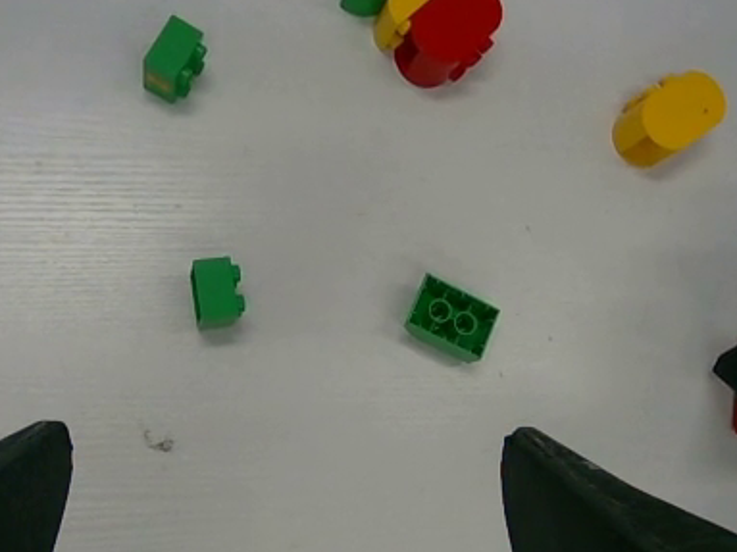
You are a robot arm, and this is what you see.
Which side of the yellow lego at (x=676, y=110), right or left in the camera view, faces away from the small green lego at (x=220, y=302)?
Right.

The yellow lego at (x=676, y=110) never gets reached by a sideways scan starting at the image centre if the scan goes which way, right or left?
Left.

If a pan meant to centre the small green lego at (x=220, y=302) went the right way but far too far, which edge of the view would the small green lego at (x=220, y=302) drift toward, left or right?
Right.

